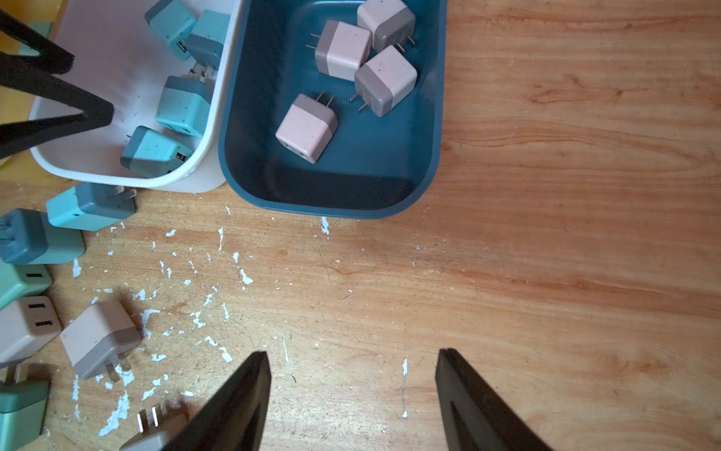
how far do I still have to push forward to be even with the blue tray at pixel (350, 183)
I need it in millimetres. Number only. 171
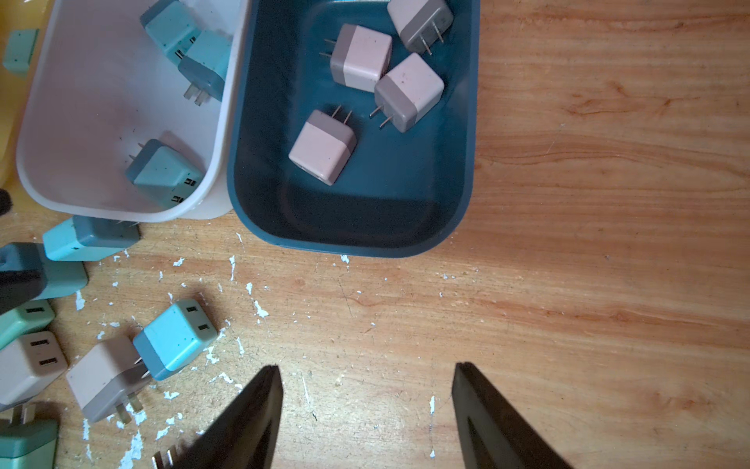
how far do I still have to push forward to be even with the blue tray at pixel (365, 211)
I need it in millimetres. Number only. 154
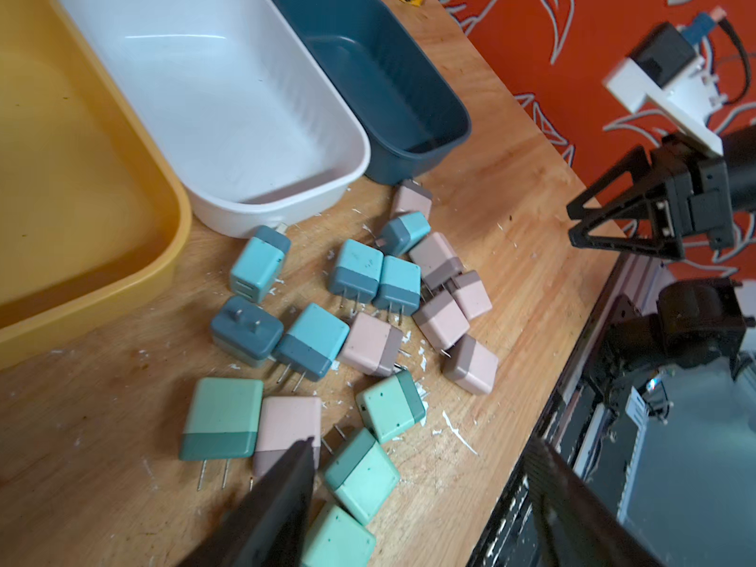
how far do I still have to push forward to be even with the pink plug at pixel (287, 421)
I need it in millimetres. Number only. 89
